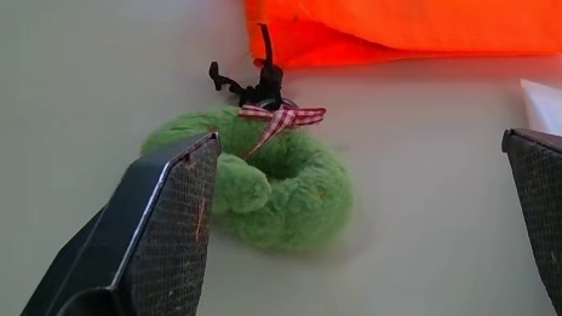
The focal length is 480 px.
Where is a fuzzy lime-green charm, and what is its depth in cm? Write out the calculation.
Location: (284, 199)
Opposite edges: (199, 114), (328, 242)
Size in the image = √((328 − 199)² + (242 − 114)²) = 182 px
Actual size ≈ 6.2 cm
Depth = focal length × actual size ÷ size in the image = 480 × 6.2 ÷ 182 = 16.4 cm
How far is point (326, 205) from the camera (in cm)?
15.2
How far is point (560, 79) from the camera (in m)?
0.25
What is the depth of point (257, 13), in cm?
21.6
